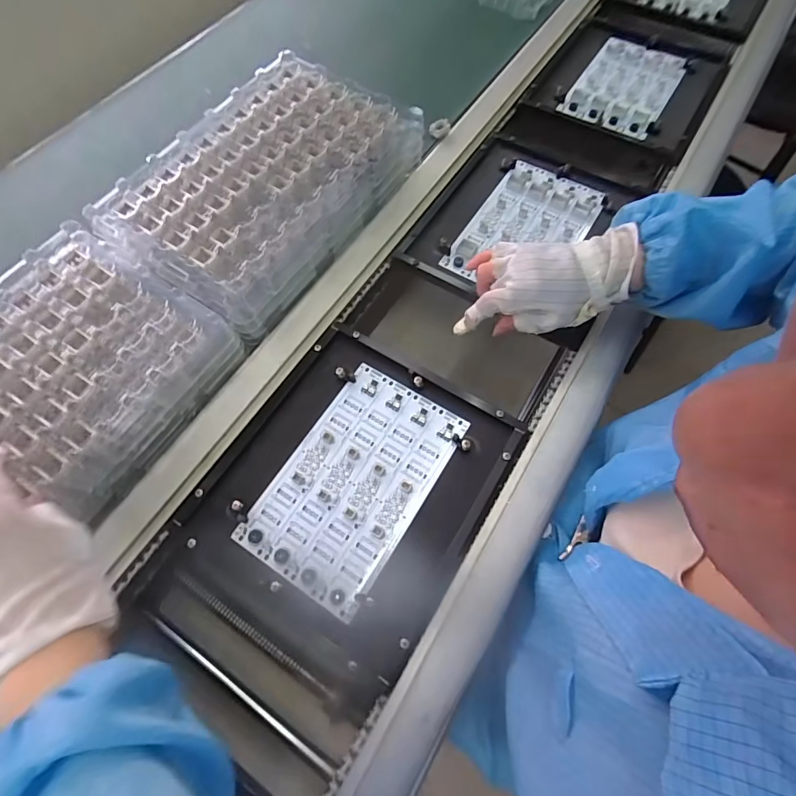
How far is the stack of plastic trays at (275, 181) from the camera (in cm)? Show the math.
Edge pixels: (353, 82), (169, 281)
Physical size ≈ 32.3 cm
Size in the image = √((353 − 169)² + (281 − 82)²) = 271 px
Focal length ≈ 430 px
Distance = focal length × physical size / size in the image = 430 × 32.3 / 271 = 51.3 cm
